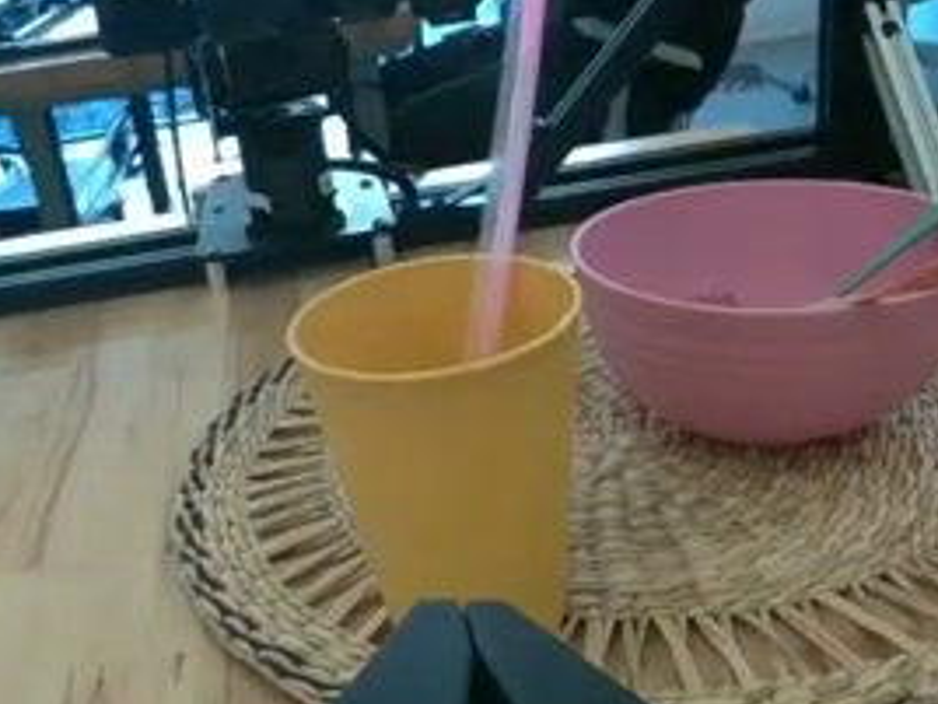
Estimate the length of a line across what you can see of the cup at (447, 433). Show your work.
True size ≈ 7.1 cm
Edges: (321, 425), (572, 441)
Apparent size = sqrt((572 - 321)^2 + (441 - 425)^2) = 252 px
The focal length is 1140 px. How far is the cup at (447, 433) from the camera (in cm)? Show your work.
Distance from the camera = focal length * true size / apparent size = 1140 * 7.1 / 252 = 32.1 cm
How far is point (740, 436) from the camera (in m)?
0.425
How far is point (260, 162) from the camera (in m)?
0.719
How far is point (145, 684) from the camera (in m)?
0.382
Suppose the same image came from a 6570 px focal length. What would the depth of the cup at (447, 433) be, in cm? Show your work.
Distance from the camera = focal length * true size / apparent size = 6570 * 7.1 / 252 = 185.1 cm
